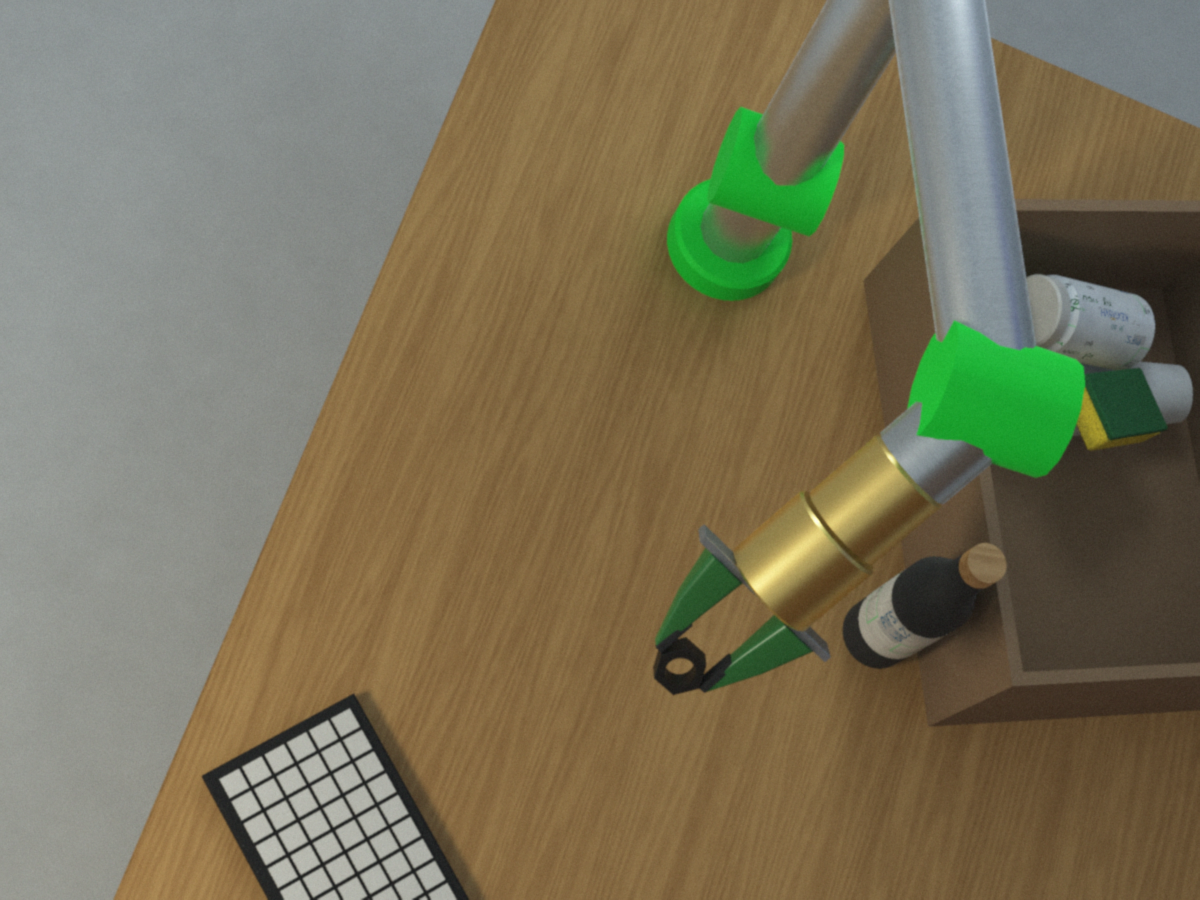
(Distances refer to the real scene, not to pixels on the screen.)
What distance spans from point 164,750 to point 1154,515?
1.05 meters

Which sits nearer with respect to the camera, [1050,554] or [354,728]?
[354,728]

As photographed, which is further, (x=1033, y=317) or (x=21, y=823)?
(x=21, y=823)

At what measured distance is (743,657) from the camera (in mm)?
1322

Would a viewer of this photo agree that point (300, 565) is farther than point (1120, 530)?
No

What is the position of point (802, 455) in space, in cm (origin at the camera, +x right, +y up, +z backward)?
(17.3, -0.5, -167.2)

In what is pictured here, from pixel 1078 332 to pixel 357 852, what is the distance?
710mm

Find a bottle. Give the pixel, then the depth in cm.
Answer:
(919, 606), 148.8 cm

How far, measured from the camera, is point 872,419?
169.7cm

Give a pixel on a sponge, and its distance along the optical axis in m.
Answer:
(1118, 410), 1.607 m

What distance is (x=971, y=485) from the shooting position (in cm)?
152.6

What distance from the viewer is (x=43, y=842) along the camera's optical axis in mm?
2031

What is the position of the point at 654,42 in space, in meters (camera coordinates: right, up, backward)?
(0.049, 0.368, -1.768)

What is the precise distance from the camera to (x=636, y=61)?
175.7 cm

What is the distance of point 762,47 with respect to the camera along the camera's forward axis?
1.79m

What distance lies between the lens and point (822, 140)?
58.56 inches

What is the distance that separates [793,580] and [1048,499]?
513 mm

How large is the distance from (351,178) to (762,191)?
91.1 centimetres

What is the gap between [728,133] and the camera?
1.59 m
